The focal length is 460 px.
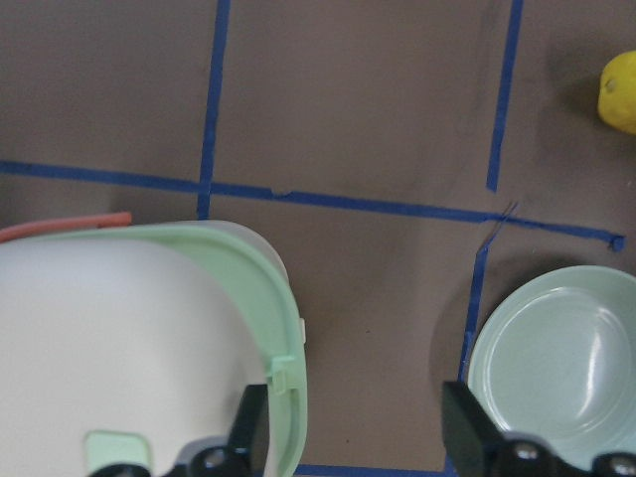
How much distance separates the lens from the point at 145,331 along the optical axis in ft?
0.629

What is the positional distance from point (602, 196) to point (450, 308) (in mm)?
171

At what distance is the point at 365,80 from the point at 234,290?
0.238 m

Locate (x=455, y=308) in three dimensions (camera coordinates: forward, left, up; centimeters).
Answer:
(41.3, -12.1, -6.2)

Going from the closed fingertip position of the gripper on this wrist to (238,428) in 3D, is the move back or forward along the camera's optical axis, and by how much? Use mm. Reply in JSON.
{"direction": "back", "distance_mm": 35}

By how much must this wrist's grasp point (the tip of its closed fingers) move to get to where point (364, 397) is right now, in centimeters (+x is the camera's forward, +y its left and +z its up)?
(25.2, -2.8, -8.4)

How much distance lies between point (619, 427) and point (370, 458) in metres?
0.234

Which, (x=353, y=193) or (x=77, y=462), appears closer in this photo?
(x=77, y=462)

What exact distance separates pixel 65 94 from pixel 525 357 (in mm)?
448

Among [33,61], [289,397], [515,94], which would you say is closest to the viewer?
[289,397]

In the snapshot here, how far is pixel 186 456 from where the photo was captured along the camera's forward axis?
118 millimetres

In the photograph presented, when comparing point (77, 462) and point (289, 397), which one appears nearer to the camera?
point (77, 462)

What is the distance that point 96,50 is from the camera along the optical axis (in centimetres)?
36.7

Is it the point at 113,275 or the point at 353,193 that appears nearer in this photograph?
the point at 113,275

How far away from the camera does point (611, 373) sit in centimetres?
42.4

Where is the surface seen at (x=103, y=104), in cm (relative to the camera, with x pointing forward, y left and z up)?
(37.2, 17.4, 10.8)

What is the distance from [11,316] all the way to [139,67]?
9.78 inches

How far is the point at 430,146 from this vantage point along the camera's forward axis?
398 mm

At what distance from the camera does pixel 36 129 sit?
0.369 m

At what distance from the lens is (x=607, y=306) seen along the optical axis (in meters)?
0.412

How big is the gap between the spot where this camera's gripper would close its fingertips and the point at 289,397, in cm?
8.7

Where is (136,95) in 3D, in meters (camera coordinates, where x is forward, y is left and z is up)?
(0.373, 0.148, 0.115)

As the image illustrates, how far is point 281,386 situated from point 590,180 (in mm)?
343

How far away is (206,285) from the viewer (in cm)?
21.5

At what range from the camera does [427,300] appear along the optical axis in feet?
1.344

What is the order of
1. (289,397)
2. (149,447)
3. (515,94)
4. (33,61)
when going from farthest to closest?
(515,94), (33,61), (289,397), (149,447)

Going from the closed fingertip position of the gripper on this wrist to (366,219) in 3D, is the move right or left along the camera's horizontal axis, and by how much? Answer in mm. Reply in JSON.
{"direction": "right", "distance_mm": 28}
